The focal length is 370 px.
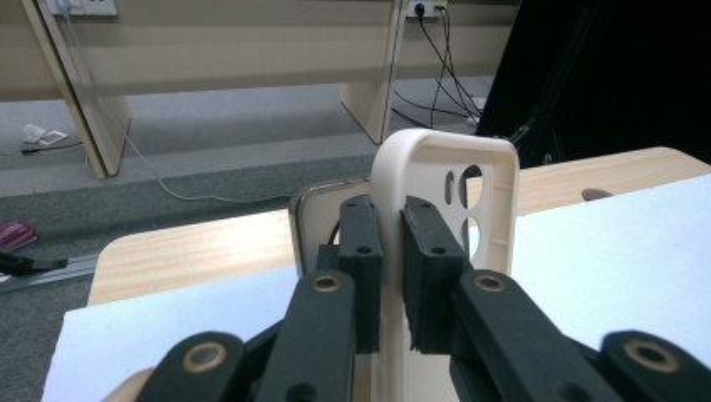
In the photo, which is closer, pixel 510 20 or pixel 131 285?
pixel 131 285

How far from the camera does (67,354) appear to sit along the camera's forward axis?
0.761 ft

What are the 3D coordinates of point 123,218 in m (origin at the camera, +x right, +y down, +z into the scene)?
(-0.839, 0.063, 1.307)

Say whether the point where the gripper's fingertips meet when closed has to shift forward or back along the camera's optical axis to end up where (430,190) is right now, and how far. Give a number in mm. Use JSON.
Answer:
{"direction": "forward", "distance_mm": 30}

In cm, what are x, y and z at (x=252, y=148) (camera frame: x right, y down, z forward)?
(-48.5, -25.1, 171.8)

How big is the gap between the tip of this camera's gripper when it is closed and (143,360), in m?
0.21

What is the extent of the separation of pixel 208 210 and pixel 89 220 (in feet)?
1.33

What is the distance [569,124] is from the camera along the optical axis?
1.33 meters

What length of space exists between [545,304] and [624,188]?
28.5 cm

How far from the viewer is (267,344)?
6.7 centimetres

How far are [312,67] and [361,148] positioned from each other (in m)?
0.46

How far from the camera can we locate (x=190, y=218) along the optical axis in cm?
132.7

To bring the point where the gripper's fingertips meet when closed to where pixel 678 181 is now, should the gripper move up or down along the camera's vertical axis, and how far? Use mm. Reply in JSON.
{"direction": "up", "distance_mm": 32}

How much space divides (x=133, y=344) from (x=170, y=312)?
30 millimetres

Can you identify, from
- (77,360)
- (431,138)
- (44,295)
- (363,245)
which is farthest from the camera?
(44,295)

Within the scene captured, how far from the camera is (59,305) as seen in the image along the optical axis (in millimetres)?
1041

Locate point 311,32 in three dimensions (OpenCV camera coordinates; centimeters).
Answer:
(-17.0, -65.2, 140.0)

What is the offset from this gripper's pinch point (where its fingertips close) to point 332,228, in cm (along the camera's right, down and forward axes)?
(-1.8, 0.3, 2.8)

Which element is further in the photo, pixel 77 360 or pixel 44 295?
pixel 44 295

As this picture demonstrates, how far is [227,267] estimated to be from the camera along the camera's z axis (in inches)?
12.77

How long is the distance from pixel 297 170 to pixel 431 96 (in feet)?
3.53

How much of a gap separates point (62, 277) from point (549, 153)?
5.733ft

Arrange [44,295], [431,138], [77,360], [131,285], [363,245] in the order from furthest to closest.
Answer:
1. [44,295]
2. [131,285]
3. [77,360]
4. [431,138]
5. [363,245]

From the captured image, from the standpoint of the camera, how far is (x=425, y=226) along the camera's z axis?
90mm

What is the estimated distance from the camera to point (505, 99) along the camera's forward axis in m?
1.43

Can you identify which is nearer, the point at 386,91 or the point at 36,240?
the point at 36,240

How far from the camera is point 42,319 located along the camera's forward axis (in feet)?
3.30
